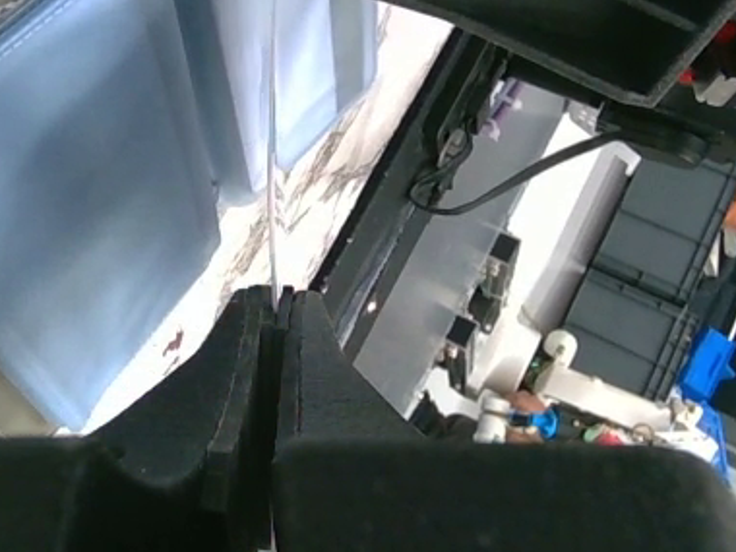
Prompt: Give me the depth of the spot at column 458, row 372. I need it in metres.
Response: 1.084

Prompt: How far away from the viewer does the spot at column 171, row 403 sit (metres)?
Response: 0.087

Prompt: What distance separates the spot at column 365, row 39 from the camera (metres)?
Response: 0.204

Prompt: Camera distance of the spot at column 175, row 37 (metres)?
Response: 0.143

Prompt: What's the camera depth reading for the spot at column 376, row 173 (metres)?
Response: 0.366

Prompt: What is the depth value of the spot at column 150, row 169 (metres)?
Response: 0.151

